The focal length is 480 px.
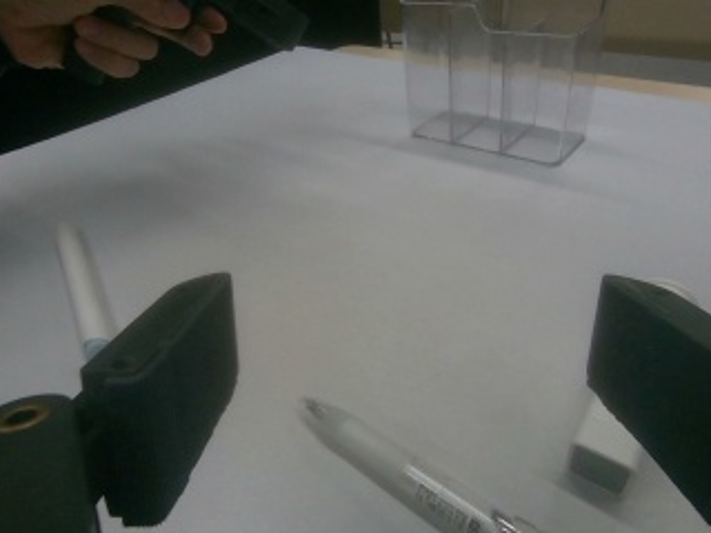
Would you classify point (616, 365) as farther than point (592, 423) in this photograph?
No

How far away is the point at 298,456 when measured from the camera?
0.187 metres

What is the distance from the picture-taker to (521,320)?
0.743 ft

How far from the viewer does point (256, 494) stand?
0.177 m

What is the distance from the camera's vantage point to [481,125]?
13.77 inches

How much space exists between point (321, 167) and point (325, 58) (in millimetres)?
299

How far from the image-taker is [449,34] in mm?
325

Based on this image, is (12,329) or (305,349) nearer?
(305,349)

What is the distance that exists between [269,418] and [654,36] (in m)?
1.756

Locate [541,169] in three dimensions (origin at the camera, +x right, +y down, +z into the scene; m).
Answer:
(0.130, -0.068, 0.333)

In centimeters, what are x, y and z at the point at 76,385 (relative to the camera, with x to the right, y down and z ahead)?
(-13.1, 5.6, 22.8)

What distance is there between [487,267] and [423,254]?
0.037 m

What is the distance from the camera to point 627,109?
1.285ft

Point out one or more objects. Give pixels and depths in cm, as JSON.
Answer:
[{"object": "pen", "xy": [403, 471], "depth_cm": 17.5}]

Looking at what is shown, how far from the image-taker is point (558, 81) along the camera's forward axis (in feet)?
0.970

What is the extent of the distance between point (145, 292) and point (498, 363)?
0.200m

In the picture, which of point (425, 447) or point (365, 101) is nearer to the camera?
point (425, 447)

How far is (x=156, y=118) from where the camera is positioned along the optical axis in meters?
0.507
